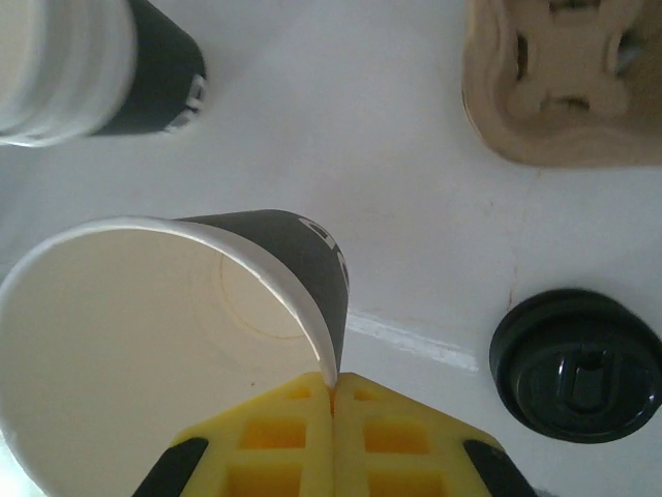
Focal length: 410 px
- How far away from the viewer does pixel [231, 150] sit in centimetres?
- 26.4cm
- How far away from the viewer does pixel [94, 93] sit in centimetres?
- 15.4cm
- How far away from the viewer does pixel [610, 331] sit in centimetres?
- 21.1cm
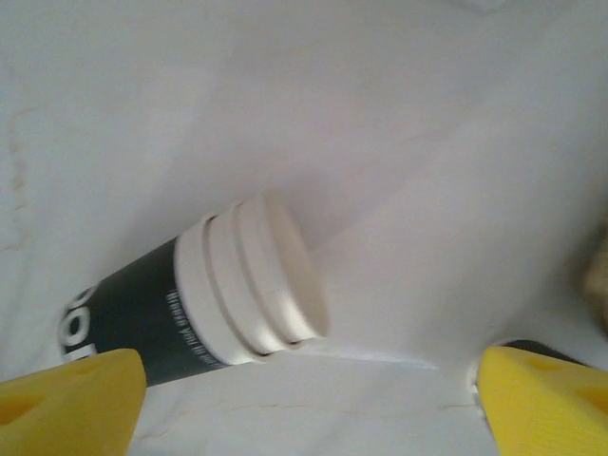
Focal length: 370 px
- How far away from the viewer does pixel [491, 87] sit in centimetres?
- 24.6cm
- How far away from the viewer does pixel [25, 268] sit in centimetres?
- 25.5cm
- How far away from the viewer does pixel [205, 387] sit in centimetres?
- 26.5cm
